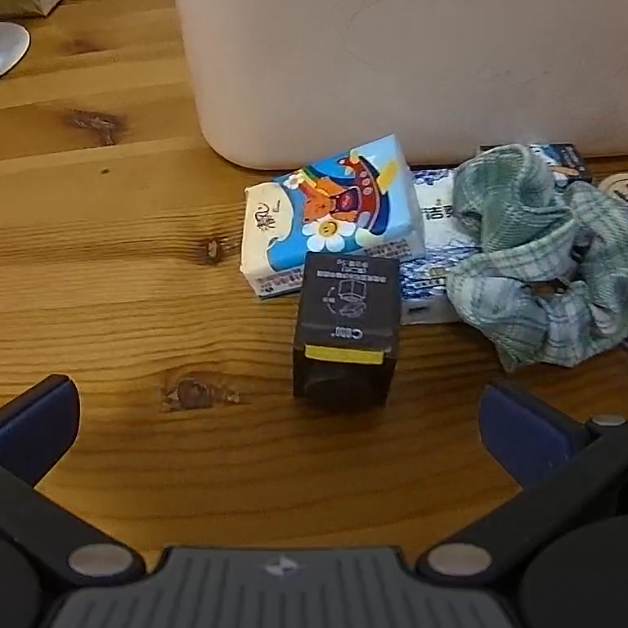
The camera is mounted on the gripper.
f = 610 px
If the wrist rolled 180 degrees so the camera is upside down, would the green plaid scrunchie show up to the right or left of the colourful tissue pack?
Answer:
left
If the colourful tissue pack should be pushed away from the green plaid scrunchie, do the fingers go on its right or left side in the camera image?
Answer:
right
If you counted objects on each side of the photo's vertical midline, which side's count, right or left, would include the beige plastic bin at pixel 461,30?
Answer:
right
